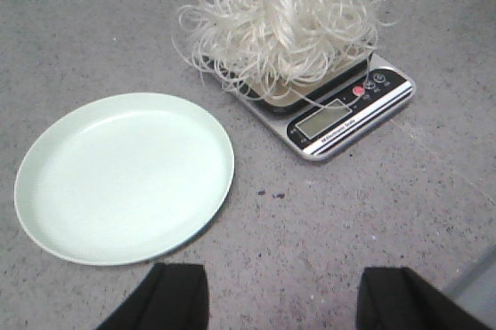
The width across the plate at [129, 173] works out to 7.2 inches.
